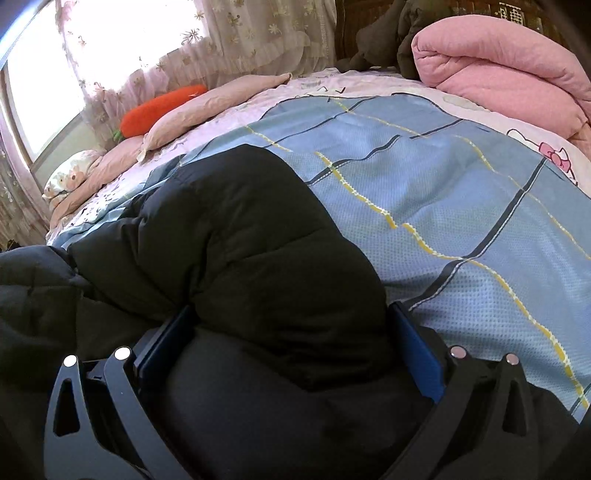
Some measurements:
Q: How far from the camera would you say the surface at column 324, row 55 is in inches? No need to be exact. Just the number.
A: 42
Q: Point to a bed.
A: column 462, row 192
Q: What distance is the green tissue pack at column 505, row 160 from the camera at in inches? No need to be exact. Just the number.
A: can't see any green tissue pack
